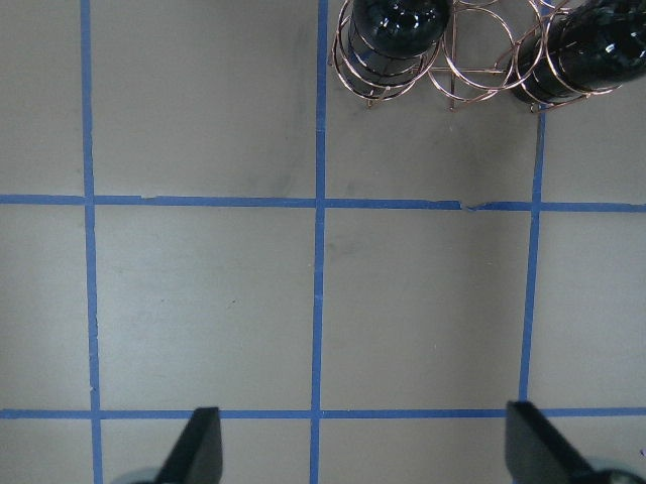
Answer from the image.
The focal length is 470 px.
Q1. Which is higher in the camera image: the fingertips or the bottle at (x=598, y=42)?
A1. the bottle at (x=598, y=42)

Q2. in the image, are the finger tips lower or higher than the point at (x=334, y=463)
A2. higher

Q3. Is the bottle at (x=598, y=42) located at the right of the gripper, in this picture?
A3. yep

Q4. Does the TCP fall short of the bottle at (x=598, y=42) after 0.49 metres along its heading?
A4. nope

